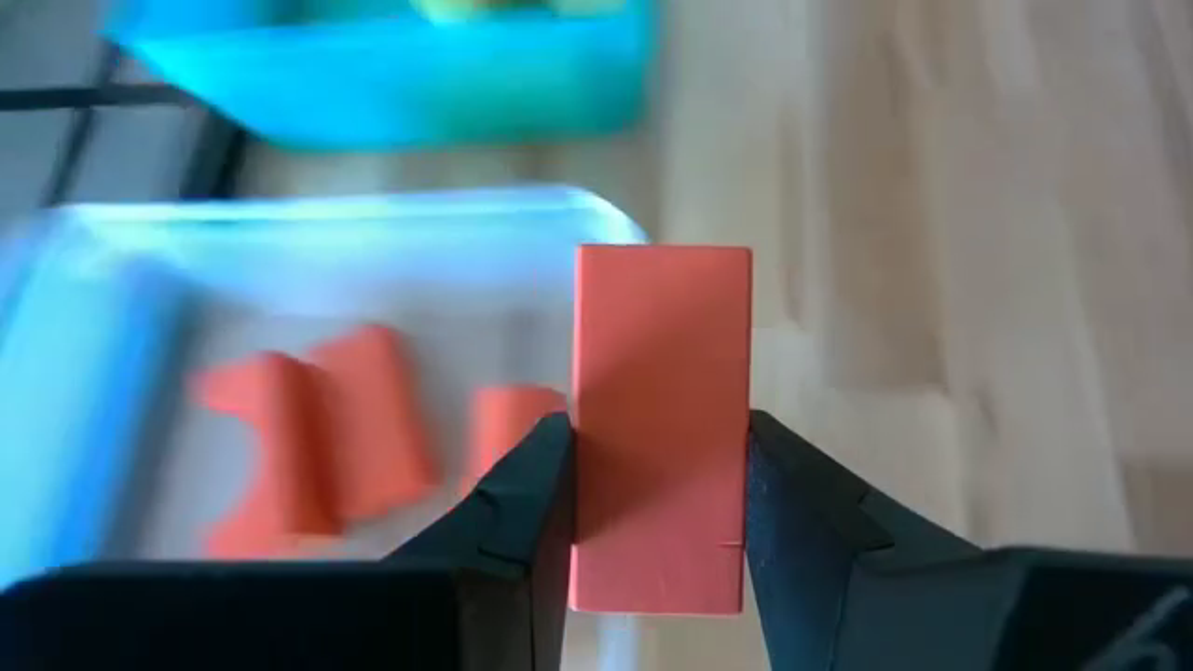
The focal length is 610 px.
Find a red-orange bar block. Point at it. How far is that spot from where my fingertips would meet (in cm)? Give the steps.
Where the fingertips would meet: at (657, 446), depth ≈ 11.0 cm
Red-orange bar block: at (660, 353), depth ≈ 9.0 cm
Ahead = object depth - fingertip depth = 9.0 - 11.0 = -2.0 cm
Right of the fingertips ≈ -0.1 cm
Down from the fingertips ≈ -1.7 cm
Total distance = √(ahead² + right² + down²) = √((-2.0)² + (-0.1)² + (-1.7)²) = 2.6 cm
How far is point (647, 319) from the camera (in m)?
0.090
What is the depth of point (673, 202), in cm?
22.6
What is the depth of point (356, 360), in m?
0.206
